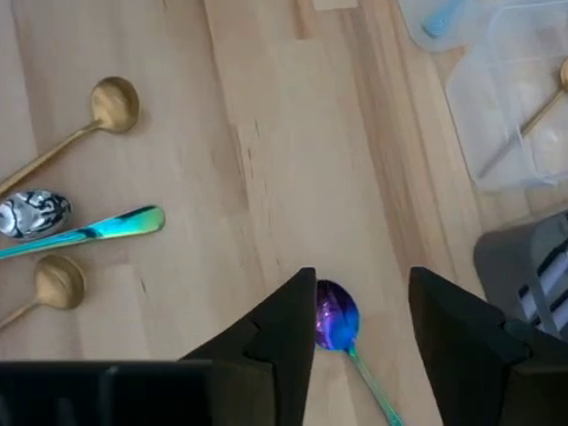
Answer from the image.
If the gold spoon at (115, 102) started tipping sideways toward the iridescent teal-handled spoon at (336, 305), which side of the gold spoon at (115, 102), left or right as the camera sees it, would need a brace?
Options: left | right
right
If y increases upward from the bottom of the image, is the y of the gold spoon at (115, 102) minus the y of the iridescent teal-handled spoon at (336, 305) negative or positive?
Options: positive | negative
positive
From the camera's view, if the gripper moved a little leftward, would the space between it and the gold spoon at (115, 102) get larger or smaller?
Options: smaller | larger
smaller
